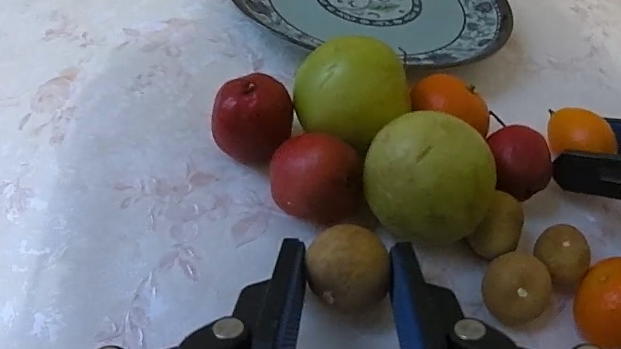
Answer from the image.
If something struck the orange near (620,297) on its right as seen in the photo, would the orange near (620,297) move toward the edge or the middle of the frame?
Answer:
the middle
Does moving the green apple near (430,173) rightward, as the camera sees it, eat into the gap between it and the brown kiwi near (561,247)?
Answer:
yes
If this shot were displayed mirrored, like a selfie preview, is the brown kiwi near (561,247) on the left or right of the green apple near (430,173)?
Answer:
left
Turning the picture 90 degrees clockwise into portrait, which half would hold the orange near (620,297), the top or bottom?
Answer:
bottom
